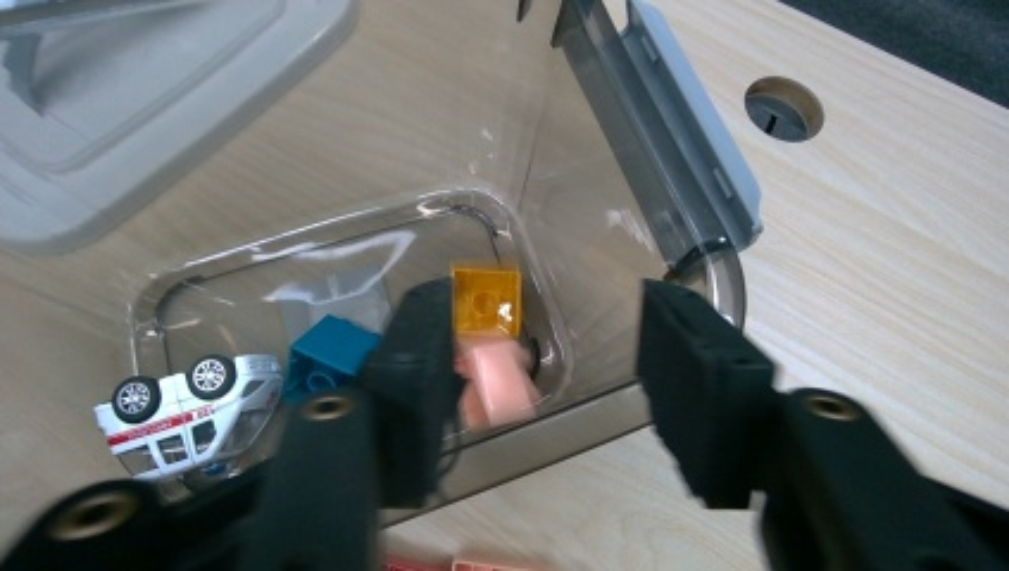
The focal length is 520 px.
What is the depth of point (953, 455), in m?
0.246
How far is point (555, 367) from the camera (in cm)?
25.0
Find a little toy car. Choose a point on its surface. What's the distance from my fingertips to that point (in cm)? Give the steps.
Where the fingertips would meet: pixel (544, 315), depth ≈ 11.2 cm
Little toy car: pixel (184, 422), depth ≈ 19.3 cm
Ahead = object depth - fingertip depth = 19.3 - 11.2 = 8.1 cm
Right of the fingertips ≈ -12.9 cm
Down from the fingertips ≈ 4.5 cm
Straight-line distance = sqrt(ahead^2 + right^2 + down^2) = sqrt(8.1^2 + (-12.9)^2 + 4.5^2) = 15.9 cm
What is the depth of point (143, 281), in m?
0.254
